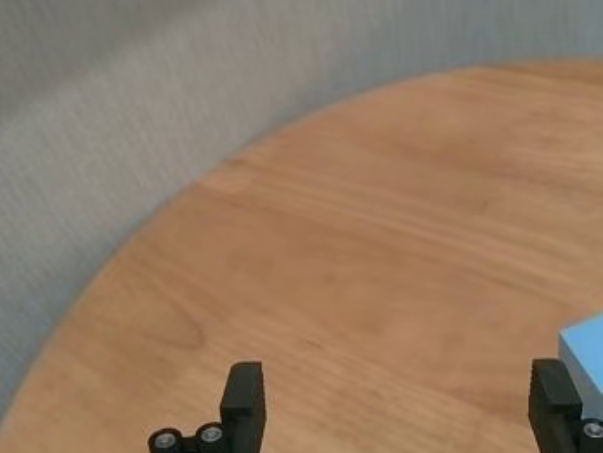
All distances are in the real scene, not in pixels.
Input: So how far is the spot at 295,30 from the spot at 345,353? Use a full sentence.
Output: The spot at 345,353 lies at a distance from the spot at 295,30 of about 10.3 inches.
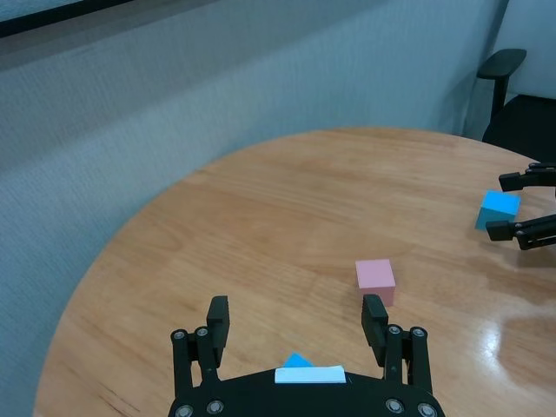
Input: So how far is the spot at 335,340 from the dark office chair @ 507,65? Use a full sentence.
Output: The dark office chair @ 507,65 lies at a distance from the spot at 335,340 of about 43.7 inches.
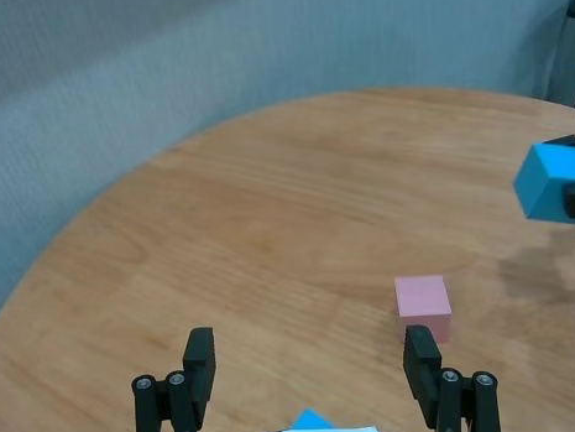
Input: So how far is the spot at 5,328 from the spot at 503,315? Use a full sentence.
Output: The spot at 503,315 lies at a distance from the spot at 5,328 of about 14.4 inches.
